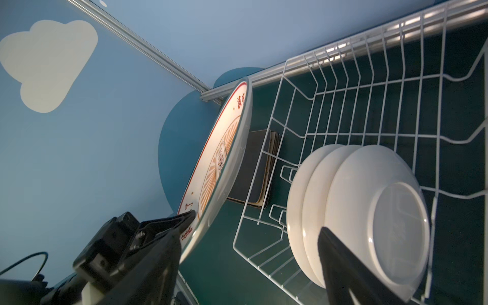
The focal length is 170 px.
left-right and up-down from the gripper's centerline to the dish rack located at <392, 87>: 299 mm to the right / 26 mm up
camera depth of the round plate located at <202, 186>: 262 mm
left/right shift for the round plate located at <202, 186>: 66 mm to the left
the dish rack located at <392, 87> distance along gripper axis: 299 mm
